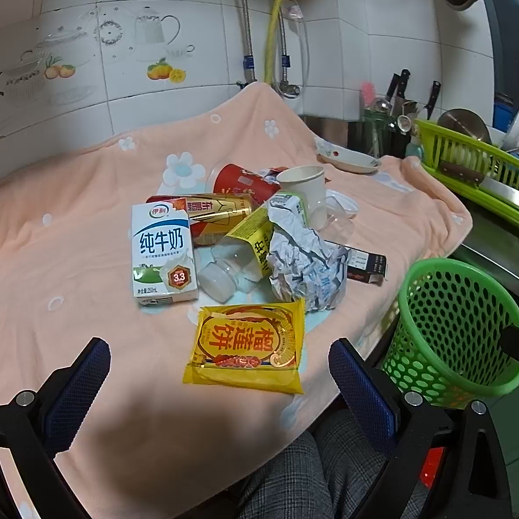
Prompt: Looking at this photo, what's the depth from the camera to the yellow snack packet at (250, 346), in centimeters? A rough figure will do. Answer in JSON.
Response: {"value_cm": 20}

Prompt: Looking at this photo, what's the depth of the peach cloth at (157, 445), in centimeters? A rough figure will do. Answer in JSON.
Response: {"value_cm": 16}

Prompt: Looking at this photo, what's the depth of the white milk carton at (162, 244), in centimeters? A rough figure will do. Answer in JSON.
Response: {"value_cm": 28}

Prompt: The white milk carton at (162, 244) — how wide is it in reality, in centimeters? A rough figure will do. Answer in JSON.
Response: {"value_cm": 6}

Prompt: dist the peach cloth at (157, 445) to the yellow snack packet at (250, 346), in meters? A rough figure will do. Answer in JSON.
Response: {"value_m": 0.11}

